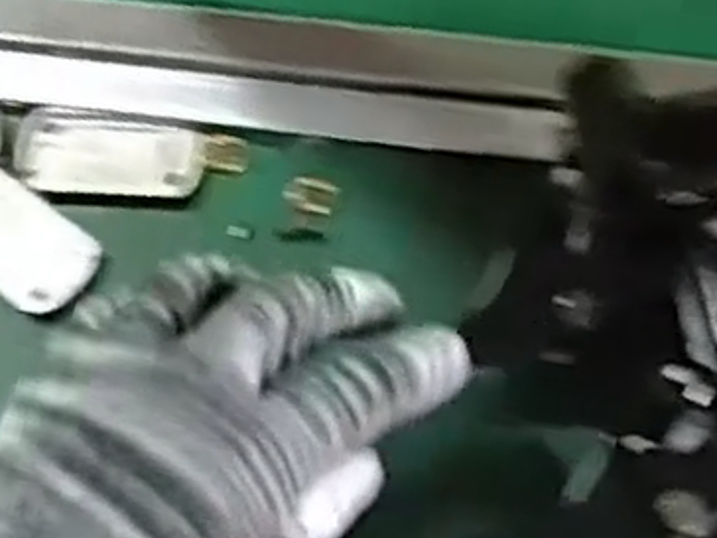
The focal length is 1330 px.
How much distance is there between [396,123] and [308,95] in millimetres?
30

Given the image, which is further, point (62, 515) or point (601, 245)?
point (601, 245)

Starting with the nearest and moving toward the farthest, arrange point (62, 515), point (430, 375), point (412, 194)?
1. point (62, 515)
2. point (430, 375)
3. point (412, 194)

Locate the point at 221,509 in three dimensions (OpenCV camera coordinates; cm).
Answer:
(-3.0, 5.2, 29.1)

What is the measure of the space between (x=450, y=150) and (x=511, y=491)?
10.1cm

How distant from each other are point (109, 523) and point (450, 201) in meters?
0.153

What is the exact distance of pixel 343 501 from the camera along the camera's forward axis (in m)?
0.334

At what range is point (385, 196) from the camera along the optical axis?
1.321 ft

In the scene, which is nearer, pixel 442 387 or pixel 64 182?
pixel 442 387

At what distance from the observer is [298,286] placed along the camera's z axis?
1.085 feet

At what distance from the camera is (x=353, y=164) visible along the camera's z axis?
406 millimetres

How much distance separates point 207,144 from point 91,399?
4.87 inches

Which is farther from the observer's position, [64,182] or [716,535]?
[64,182]

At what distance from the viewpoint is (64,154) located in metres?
0.405

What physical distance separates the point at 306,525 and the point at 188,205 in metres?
0.120

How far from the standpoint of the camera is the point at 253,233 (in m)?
0.399

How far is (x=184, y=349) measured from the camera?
31.6 centimetres

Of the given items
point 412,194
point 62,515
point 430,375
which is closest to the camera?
point 62,515

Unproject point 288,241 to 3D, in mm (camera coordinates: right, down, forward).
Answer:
(-21, -8, 405)

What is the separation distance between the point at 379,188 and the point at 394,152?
12mm

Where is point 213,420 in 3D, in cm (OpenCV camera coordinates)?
(-3.3, 3.4, 30.1)

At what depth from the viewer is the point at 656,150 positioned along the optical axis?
349 mm

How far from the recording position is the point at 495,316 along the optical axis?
0.386 metres
